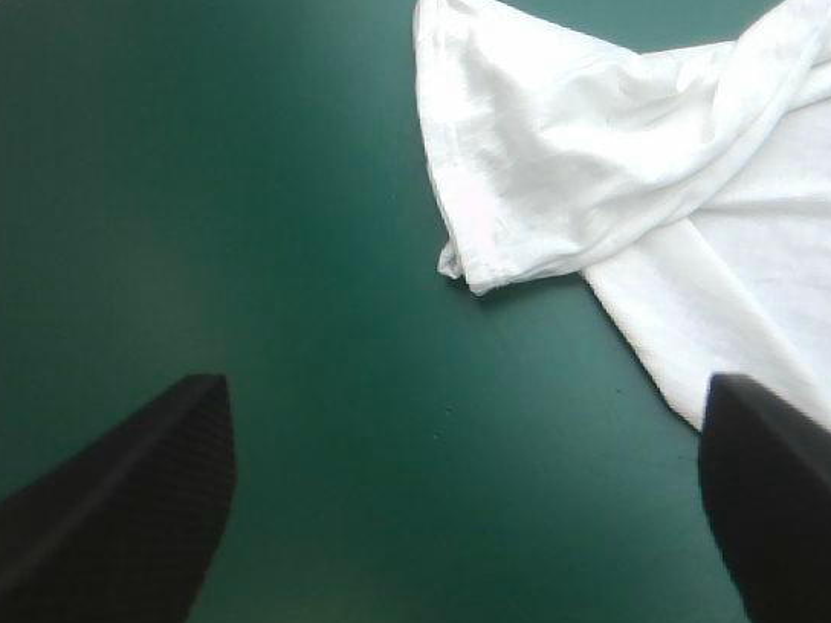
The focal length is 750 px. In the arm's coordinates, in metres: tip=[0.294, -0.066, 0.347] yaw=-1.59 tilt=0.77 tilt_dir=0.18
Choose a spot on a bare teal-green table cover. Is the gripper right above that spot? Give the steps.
Bare teal-green table cover: at (213, 205)
Going straight down, the gripper lands at: (577, 501)
Gap right in the picture: about -0.209 m
Gap up in the picture: about 0.179 m
Picture right, in the arm's axes = (cos(yaw), sin(yaw)) = (cos(-1.59), sin(-1.59)) = (-0.019, -1.000)
Picture up, in the arm's axes = (-sin(yaw), cos(yaw)) = (1.000, -0.019)
Move = gap right * picture right + gap up * picture up = -0.209 * (-0.019, -1.000) + 0.179 * (1.000, -0.019) = (0.183, 0.206) m
Goal = tip + move = (0.294, -0.066) + (0.183, 0.206) = (0.477, 0.140) m
Length of the move = sqrt(0.183^2 + 0.206^2) = 0.276 m
Lined up (within 0.02 m)? 0.276 >= 0.02, so no
